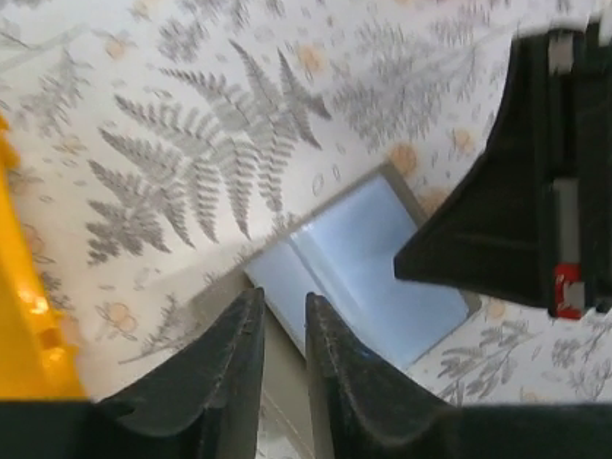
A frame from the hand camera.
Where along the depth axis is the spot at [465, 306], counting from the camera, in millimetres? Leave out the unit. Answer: 344
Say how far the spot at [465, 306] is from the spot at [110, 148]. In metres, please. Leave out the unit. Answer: 0.221
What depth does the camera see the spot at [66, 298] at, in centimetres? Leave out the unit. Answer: 28.1
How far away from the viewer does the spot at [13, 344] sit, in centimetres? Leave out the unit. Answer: 26.9
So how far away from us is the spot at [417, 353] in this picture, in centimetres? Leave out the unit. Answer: 33.2
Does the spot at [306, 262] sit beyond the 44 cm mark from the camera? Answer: No.
